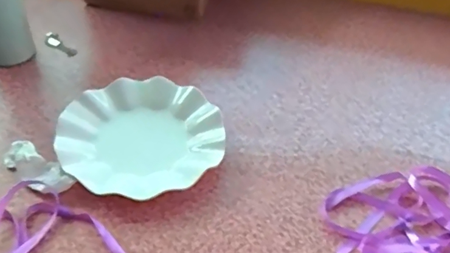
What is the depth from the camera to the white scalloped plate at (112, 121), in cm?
52.7
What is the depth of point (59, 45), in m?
0.668
